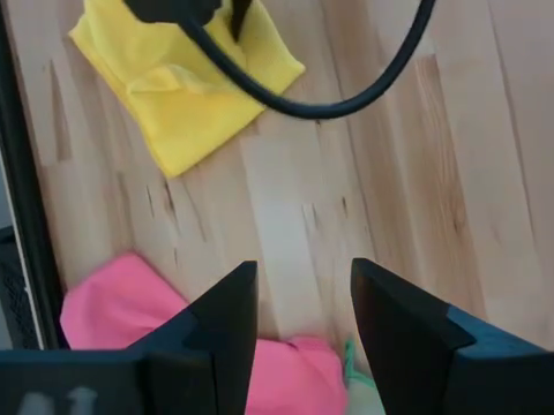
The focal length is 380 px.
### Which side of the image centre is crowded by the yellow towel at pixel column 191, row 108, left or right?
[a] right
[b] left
[b] left

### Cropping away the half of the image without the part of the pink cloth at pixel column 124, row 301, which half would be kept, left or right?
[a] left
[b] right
[a] left

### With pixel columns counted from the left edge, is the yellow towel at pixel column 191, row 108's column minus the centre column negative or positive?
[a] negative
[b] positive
[a] negative

